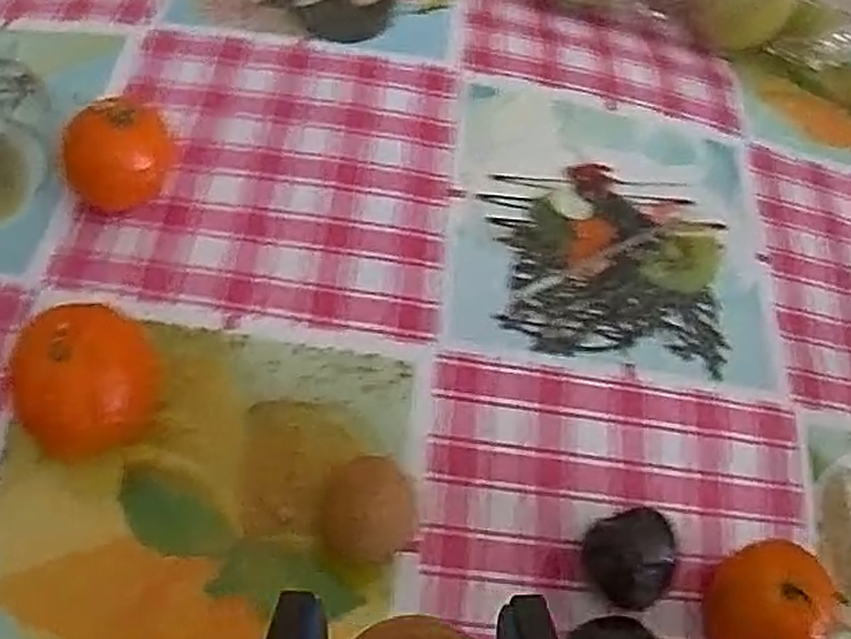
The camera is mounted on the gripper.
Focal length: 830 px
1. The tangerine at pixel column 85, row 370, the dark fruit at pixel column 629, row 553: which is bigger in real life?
The tangerine.
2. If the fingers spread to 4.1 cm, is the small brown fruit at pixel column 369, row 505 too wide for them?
No.
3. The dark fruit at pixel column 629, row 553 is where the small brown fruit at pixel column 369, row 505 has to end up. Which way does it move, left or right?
Right.
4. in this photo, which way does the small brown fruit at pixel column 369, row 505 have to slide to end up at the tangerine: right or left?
Left.
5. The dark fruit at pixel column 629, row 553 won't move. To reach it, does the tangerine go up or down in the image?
Down.
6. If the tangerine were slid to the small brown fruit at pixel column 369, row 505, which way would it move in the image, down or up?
Down.
